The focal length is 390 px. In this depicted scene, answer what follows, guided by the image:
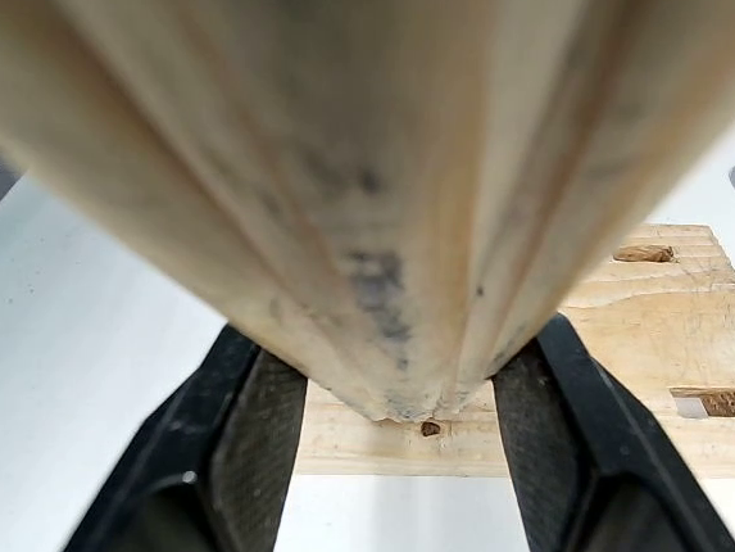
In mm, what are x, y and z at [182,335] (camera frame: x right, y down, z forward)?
(-98, 32, 213)

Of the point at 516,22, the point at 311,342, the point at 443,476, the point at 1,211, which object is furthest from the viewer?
the point at 1,211

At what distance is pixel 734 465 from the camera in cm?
13.7

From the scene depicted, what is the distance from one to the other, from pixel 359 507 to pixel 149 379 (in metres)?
0.123

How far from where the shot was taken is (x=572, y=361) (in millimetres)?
63

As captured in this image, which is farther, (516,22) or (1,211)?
(1,211)

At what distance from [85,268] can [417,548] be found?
9.55 inches

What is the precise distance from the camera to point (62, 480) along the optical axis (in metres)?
0.174

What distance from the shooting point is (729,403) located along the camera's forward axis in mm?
146

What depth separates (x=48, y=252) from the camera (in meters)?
0.259

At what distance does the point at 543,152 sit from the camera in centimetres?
4.4

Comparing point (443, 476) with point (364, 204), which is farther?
point (443, 476)

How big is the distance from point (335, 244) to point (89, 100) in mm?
30

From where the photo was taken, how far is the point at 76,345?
8.49 inches

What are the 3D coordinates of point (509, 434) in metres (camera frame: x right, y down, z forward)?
(0.028, 0.031, 0.075)

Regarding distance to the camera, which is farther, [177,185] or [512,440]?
[512,440]

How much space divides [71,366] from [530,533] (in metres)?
0.231

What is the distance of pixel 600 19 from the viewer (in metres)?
0.036

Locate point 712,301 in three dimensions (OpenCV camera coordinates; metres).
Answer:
(0.159, 0.012, 0.171)

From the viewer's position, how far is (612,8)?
35 mm

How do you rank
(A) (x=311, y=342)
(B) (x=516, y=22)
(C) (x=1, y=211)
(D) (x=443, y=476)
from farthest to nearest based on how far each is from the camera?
1. (C) (x=1, y=211)
2. (D) (x=443, y=476)
3. (A) (x=311, y=342)
4. (B) (x=516, y=22)

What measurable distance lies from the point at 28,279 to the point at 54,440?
11.4cm

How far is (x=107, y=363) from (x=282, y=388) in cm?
18.1
